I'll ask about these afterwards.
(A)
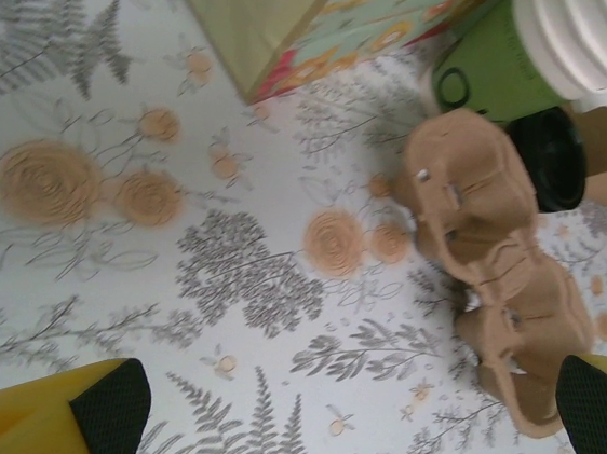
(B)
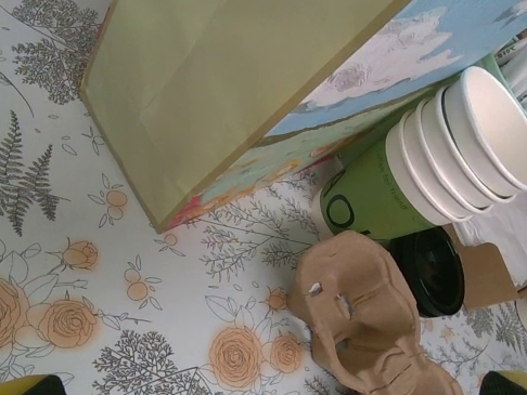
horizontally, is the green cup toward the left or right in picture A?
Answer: Right
